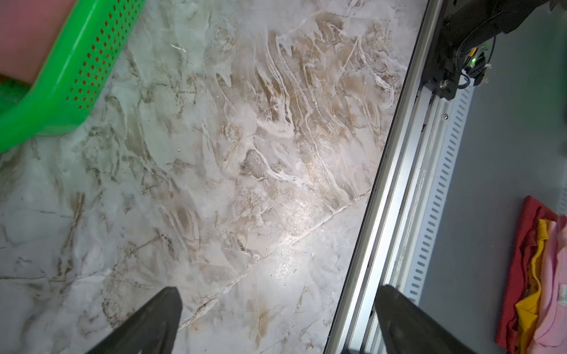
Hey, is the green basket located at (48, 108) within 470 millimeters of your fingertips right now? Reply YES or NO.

YES

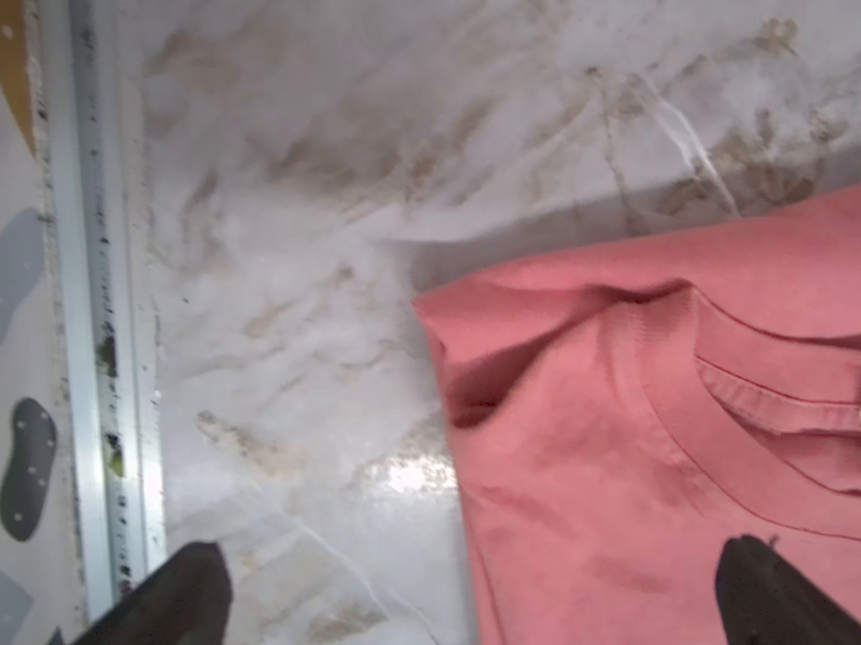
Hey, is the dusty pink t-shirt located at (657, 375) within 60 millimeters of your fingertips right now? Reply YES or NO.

NO

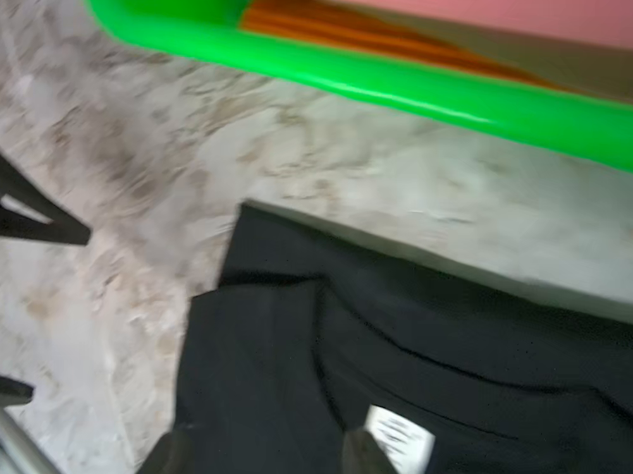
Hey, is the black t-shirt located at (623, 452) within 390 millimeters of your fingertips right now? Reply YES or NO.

YES

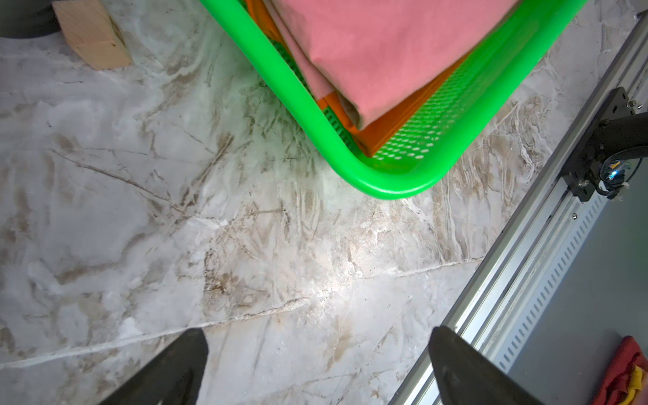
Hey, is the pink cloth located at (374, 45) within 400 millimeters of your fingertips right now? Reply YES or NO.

YES

